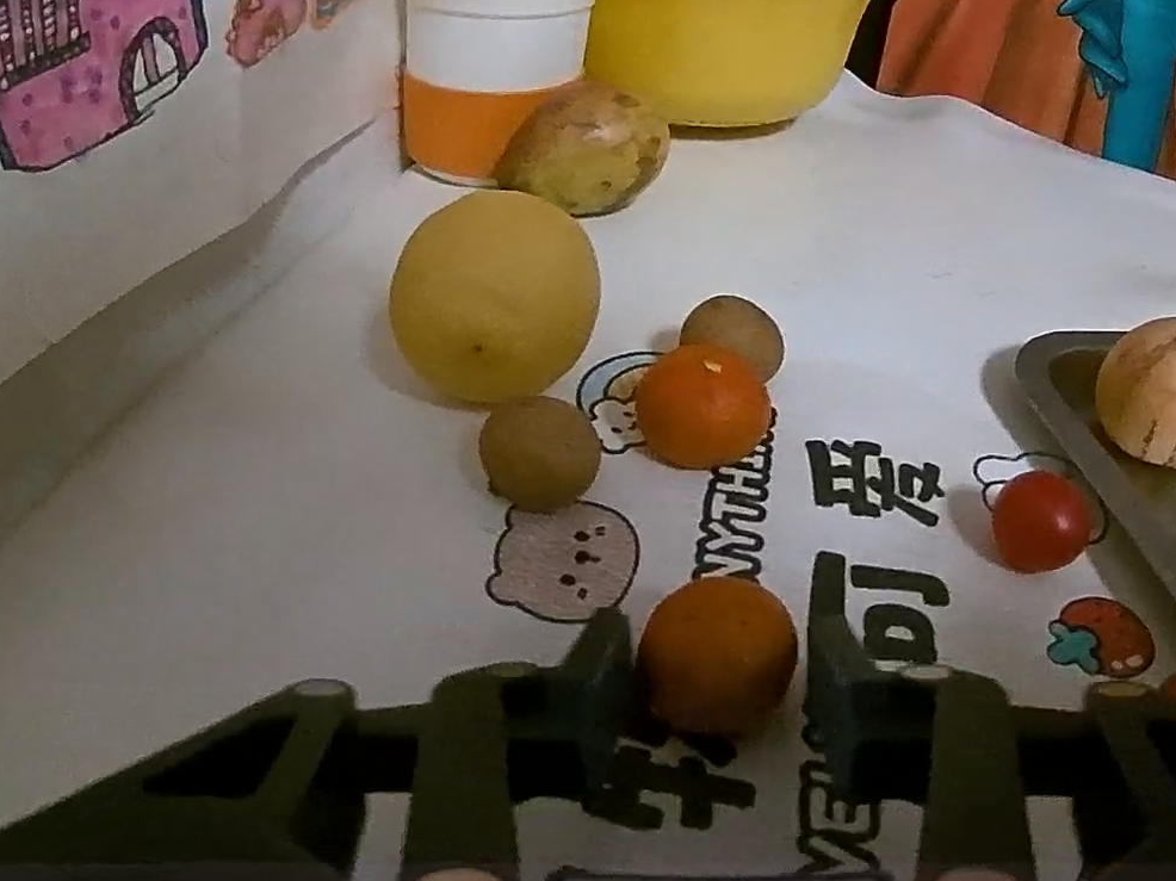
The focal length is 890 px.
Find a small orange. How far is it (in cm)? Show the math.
Position in the image: (717, 653)
Edge pixels: (706, 735), (729, 576)
Apparent span = √((729 - 706)² + (735 - 576)²) = 161 px
Physical span ≈ 2.9 cm
Depth = focal length × physical span / apparent span = 890 × 2.9 / 161 = 16.0 cm
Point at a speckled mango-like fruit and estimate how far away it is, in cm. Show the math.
Position in the image: (582, 147)
Edge pixels: (522, 124), (656, 175)
Apparent span = √((656 - 522)² + (175 - 124)²) = 143 px
Physical span ≈ 5.5 cm
Depth = focal length × physical span / apparent span = 890 × 5.5 / 143 = 34.2 cm
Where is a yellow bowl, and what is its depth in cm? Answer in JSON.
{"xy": [729, 37], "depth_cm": 38.3}
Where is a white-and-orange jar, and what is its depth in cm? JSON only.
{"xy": [496, 67], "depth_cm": 32.3}
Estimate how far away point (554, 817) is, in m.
0.140
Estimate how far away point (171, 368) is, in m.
0.221
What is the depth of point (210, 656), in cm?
15.1
